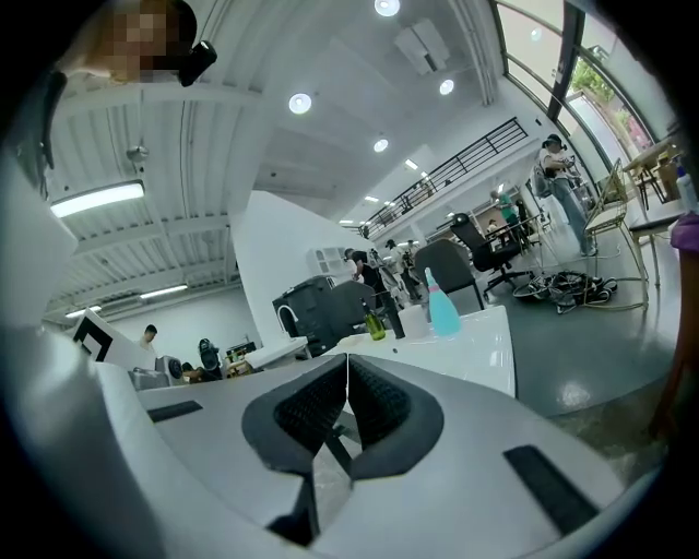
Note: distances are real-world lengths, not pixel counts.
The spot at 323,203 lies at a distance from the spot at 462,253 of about 7.58 meters.
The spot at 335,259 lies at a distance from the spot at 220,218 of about 2.38 meters.
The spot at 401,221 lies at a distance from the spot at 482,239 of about 4.55 meters.
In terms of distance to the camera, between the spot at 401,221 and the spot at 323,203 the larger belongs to the spot at 323,203.
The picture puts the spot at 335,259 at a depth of 3.69 meters.
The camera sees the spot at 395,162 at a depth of 5.71 meters.
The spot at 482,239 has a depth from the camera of 1.75 meters.
